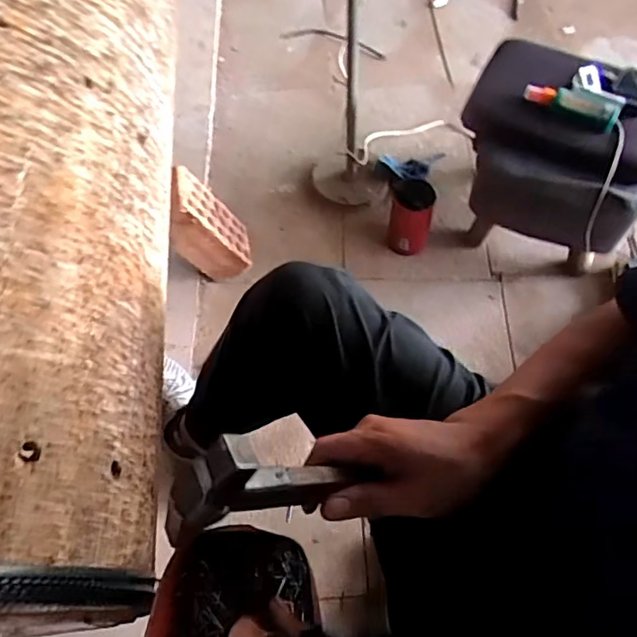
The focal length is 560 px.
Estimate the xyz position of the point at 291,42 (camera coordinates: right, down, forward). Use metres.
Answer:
(-0.071, -0.723, 1.470)

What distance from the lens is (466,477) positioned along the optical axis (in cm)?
39.8

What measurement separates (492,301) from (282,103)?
2.401 ft

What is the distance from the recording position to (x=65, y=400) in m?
0.45

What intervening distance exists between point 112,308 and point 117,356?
0.05m

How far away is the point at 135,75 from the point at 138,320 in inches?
12.98

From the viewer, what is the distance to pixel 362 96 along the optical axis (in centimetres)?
138.3

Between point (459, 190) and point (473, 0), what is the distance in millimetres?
694

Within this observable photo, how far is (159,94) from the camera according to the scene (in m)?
0.77

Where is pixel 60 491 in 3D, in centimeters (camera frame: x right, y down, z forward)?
(-19.4, 13.0, 42.2)

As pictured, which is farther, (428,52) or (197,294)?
(428,52)

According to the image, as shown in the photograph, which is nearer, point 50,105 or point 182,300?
point 50,105

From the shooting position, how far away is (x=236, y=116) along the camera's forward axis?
1395 millimetres

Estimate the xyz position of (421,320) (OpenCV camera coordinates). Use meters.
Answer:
(0.204, 0.005, 1.111)

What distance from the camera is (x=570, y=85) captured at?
0.96m

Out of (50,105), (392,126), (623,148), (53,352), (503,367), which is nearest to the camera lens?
(53,352)

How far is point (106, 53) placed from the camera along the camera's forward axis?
64.6cm

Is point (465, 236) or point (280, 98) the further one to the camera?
point (280, 98)

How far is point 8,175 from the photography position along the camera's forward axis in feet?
1.56

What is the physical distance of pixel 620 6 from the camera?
4.971 feet

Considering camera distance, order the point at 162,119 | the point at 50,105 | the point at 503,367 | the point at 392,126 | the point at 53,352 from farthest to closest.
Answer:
the point at 392,126 > the point at 503,367 > the point at 162,119 > the point at 50,105 > the point at 53,352

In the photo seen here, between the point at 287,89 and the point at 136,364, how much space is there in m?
1.06

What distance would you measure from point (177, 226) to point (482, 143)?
539 mm
